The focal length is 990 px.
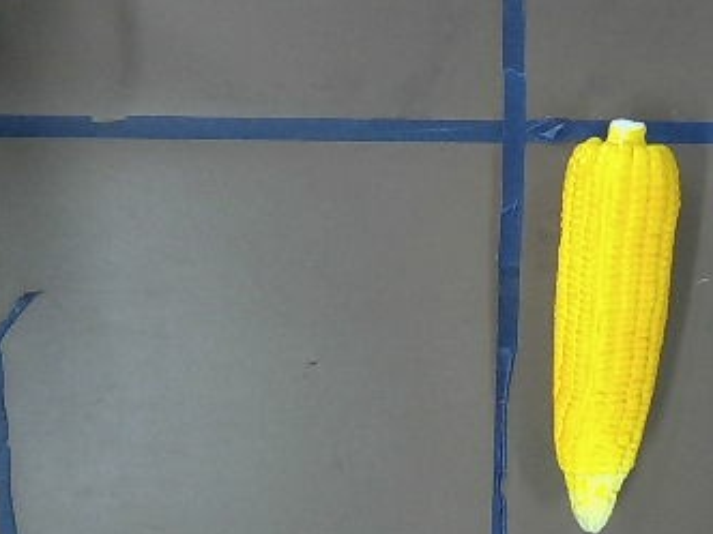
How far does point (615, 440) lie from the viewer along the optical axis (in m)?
0.43

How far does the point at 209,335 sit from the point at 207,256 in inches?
1.50

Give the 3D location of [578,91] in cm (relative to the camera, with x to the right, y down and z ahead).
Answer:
(10.1, -8.0, 44.8)

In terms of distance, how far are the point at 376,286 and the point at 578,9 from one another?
6.11 inches

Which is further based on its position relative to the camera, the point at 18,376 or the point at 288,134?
the point at 18,376

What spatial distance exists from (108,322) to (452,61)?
0.663 feet

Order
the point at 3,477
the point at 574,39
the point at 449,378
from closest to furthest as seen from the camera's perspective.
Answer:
the point at 574,39 < the point at 449,378 < the point at 3,477

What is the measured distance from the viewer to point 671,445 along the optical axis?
0.47 metres

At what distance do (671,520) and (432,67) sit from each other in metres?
0.25

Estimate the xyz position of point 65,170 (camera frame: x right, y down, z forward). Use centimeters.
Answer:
(-13.1, -4.3, 47.8)

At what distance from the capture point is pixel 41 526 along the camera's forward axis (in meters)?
0.51

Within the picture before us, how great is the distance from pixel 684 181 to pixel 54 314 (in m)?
0.30

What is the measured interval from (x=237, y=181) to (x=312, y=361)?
0.298ft

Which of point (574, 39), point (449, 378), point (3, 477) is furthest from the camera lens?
point (3, 477)

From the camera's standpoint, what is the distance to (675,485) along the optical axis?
472 mm

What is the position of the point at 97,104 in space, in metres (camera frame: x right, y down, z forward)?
(-0.114, -0.072, 0.472)

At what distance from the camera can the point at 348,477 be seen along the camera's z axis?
48.8 cm

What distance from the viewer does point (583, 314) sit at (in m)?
0.42

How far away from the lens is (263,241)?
47.4 cm

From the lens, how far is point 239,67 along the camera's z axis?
0.46m

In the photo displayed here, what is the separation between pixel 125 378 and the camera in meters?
0.49

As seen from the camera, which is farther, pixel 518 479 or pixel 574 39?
pixel 518 479

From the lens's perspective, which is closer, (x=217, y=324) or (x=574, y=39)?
(x=574, y=39)
